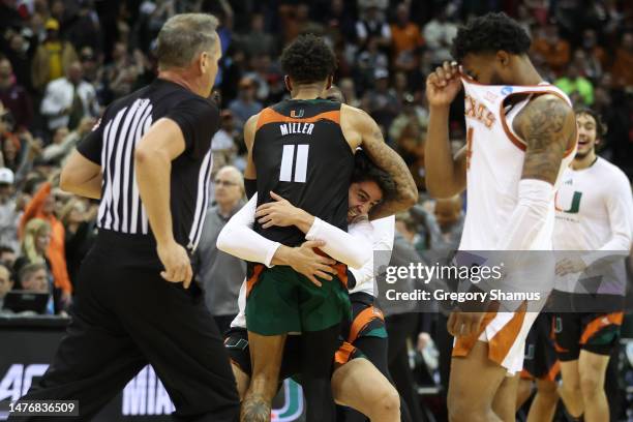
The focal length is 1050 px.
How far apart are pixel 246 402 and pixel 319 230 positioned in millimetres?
955

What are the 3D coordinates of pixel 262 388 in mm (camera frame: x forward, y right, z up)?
(5348, -277, -905)

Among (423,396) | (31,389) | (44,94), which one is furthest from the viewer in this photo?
(44,94)

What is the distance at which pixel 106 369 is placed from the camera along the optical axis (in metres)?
4.97

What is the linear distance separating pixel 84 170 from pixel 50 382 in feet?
3.41

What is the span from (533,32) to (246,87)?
7192 millimetres

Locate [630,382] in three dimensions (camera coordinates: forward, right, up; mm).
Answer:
(10430, 3123, -1703)

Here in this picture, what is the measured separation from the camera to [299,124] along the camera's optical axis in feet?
17.7

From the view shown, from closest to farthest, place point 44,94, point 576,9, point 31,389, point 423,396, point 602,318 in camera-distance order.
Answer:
point 31,389 < point 602,318 < point 423,396 < point 44,94 < point 576,9

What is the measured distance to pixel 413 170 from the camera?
17.1 metres

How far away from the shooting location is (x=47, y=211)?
11961 millimetres

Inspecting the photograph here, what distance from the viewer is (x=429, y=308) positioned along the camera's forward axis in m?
9.06

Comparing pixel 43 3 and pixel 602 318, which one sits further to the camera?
pixel 43 3

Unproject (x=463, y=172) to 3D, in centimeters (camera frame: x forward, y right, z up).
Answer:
(584, 82, 22)

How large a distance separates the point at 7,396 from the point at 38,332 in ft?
1.92

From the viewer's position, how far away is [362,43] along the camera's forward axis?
20.8 m

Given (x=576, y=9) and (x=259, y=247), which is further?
(x=576, y=9)

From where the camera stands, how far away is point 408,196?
5.65 meters

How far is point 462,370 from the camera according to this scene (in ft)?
17.0

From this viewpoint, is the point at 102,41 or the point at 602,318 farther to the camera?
the point at 102,41

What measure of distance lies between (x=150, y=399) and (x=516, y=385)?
3.82 metres

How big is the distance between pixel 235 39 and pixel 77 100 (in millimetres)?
4228

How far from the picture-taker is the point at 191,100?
4.88 meters
